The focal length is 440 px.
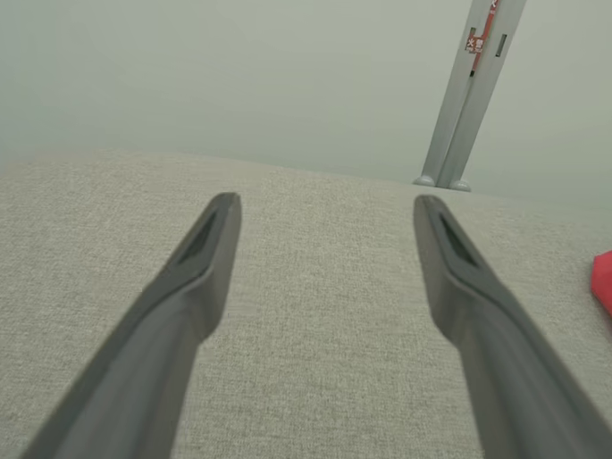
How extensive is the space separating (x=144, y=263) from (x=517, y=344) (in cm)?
27.7

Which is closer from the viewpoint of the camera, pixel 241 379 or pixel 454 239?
pixel 454 239

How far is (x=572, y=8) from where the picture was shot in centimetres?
60.9

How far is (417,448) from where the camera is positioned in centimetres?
22.2

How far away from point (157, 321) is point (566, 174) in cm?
85.8

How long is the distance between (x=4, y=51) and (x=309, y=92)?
0.51m

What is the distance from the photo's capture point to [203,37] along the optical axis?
659 mm

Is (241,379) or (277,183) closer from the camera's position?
(241,379)

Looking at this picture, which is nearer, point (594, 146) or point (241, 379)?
point (241, 379)

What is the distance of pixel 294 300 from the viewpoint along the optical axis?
0.29 metres

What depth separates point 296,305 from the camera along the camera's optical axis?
0.28 metres

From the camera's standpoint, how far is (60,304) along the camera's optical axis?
26.9 centimetres

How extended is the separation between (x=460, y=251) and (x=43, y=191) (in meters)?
0.39

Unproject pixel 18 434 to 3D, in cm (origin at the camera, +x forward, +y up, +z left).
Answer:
(20.6, -9.3, 13.1)

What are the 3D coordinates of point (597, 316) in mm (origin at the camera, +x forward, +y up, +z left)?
(313, -63, -210)

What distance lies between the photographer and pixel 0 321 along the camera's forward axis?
0.839 ft

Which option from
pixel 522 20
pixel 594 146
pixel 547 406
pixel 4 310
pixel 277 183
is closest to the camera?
pixel 547 406

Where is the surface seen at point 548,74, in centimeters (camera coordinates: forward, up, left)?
(66.6, 24.9, -39.0)

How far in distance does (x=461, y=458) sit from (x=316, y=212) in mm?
216

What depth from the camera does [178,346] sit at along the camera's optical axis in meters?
0.07

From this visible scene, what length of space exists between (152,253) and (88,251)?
0.04 meters

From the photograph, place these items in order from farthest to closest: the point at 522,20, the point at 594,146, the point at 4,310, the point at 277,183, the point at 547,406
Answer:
the point at 594,146, the point at 522,20, the point at 277,183, the point at 4,310, the point at 547,406

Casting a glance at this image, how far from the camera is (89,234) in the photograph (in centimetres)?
32.7
